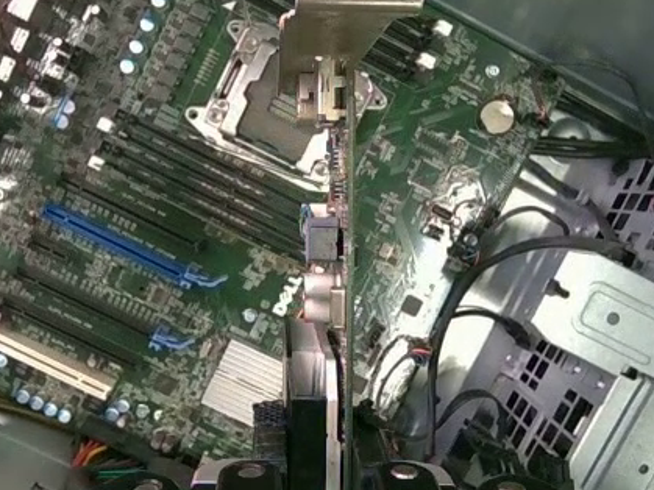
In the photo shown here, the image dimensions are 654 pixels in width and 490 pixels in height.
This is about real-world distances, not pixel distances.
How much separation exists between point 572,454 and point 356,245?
15.9 cm

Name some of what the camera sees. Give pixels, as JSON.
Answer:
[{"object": "gpu", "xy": [344, 10]}]

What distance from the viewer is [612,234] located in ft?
1.222

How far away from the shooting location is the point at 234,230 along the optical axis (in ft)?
1.191

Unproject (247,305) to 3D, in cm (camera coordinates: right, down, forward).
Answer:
(-4.8, 3.6, 36.9)

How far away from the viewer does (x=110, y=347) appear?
1.192 feet

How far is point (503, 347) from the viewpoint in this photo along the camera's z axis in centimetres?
40.0

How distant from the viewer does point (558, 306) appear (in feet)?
0.991

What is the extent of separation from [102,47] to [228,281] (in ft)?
0.510

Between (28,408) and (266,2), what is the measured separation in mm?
280

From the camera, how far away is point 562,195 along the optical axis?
39.5cm

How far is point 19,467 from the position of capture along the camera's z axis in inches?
12.58

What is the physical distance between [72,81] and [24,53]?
0.097ft

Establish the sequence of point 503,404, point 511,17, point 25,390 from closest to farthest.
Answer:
1. point 511,17
2. point 25,390
3. point 503,404

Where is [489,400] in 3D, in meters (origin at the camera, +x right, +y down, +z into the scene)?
(0.102, 0.098, 0.396)

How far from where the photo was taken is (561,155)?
1.282 feet

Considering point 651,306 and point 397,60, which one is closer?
point 651,306

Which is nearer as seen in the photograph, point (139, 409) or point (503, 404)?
point (139, 409)
